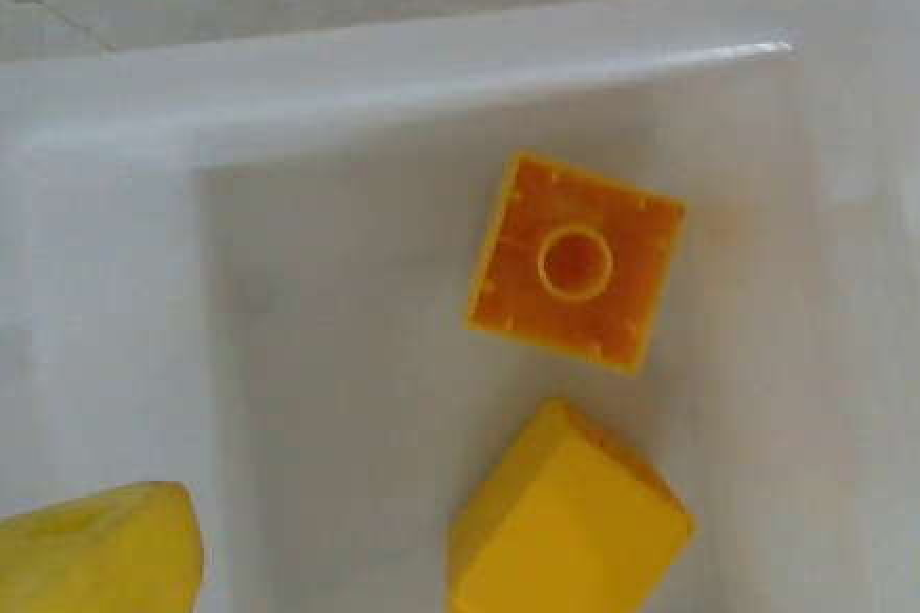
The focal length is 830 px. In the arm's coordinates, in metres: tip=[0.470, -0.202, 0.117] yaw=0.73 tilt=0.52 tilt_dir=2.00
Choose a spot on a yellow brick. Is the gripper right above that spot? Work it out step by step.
Yellow brick: at (572, 532)
Going straight down, the gripper lands at: (493, 389)
Gap right in the picture ≈ 0.012 m
Gap up in the picture ≈ -0.021 m
Picture right, in the arm's axes = (cos(yaw), sin(yaw)) = (cos(0.73), sin(0.73)) = (0.745, 0.667)
Picture up, in the arm's axes = (-sin(yaw), cos(yaw)) = (-0.667, 0.745)
Move = gap right × picture right + gap up × picture up = 0.012 × (0.745, 0.667) + (-0.021) × (-0.667, 0.745) = (0.023, -0.008) m
Target = tip + move = (0.470, -0.202) + (0.023, -0.008) = (0.493, -0.210) m
Length of the move = √(0.023² + (-0.008)²) = 0.024 m
Lined up (within 0.02 m)? 0.024 ≥ 0.02, so no
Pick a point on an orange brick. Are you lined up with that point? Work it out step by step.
Orange brick: at (580, 244)
Going straight down, the gripper lands at: (493, 389)
Gap right in the picture ≈ 0.013 m
Gap up in the picture ≈ 0.033 m
Picture right, in the arm's axes = (cos(yaw), sin(yaw)) = (cos(0.73), sin(0.73)) = (0.745, 0.667)
Picture up, in the arm's axes = (-sin(yaw), cos(yaw)) = (-0.667, 0.745)
Move = gap right × picture right + gap up × picture up = 0.013 × (0.745, 0.667) + 0.033 × (-0.667, 0.745) = (-0.012, 0.033) m
Target = tip + move = (0.470, -0.202) + (-0.012, 0.033) = (0.458, -0.169) m
Length of the move = √((-0.012)² + 0.033²) = 0.035 m
Lined up (within 0.02 m)? 0.035 ≥ 0.02, so no
